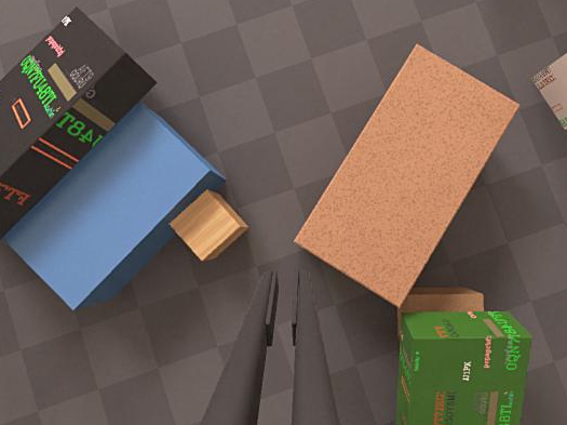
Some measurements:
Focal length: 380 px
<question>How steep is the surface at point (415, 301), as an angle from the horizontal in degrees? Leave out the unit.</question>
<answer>2</answer>
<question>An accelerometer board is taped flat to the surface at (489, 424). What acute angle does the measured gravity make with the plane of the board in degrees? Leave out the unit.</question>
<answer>72</answer>
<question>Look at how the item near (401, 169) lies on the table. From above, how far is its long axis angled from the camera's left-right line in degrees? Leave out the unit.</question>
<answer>58</answer>
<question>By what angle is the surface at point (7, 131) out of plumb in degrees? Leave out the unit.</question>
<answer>59</answer>
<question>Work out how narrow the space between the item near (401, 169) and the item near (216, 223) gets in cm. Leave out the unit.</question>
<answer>3.2</answer>
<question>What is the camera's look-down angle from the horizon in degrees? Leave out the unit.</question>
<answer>85</answer>
